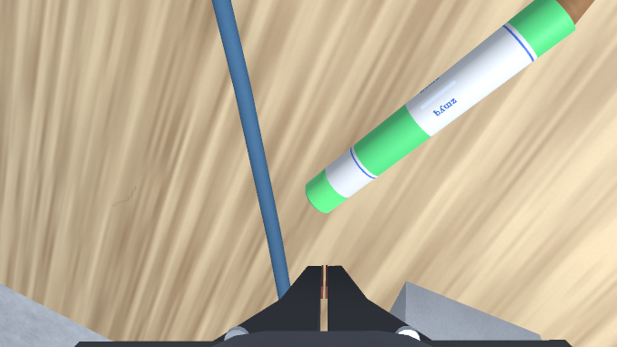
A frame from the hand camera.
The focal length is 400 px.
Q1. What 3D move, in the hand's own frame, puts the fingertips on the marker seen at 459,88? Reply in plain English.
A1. About 3.7cm to the right, 6.4cm up and 2.8cm back.

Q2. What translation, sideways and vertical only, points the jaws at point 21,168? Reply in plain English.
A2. It needs 12.7cm to the left and 3.3cm up.

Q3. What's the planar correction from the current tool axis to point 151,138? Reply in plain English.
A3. Move 6.5cm to the left and 4.7cm up.

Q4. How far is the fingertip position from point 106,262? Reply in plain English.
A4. Distance is 10.3cm.

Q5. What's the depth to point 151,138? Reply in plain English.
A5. Depth: 14.8cm.

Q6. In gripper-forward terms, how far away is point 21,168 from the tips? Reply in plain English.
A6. 2.6cm ahead.

